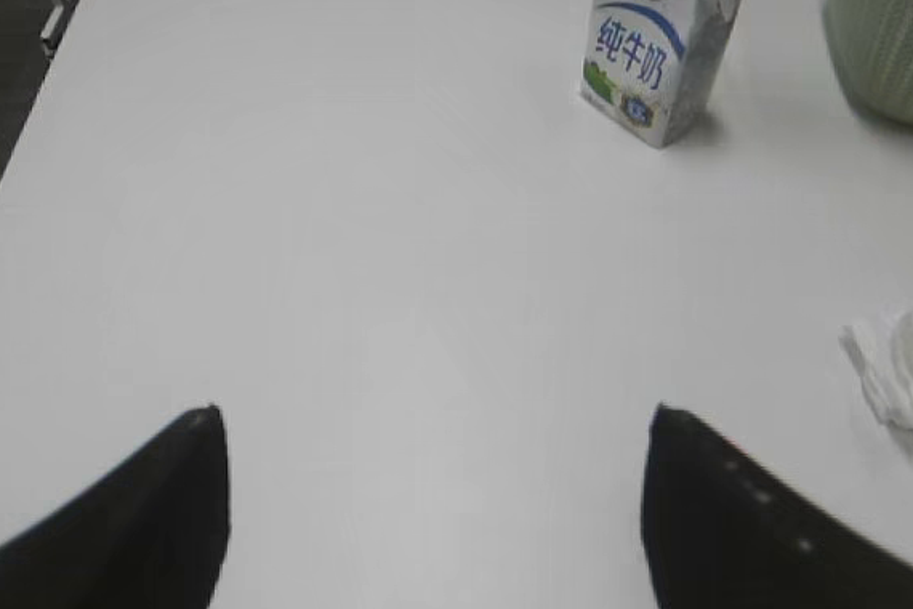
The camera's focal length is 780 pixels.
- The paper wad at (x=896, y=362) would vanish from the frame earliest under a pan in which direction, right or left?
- Left
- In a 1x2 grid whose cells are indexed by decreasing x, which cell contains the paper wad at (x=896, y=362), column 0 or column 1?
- Column 0
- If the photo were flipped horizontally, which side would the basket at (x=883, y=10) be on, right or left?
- Left
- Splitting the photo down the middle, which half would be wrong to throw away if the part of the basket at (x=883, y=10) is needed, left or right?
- Right
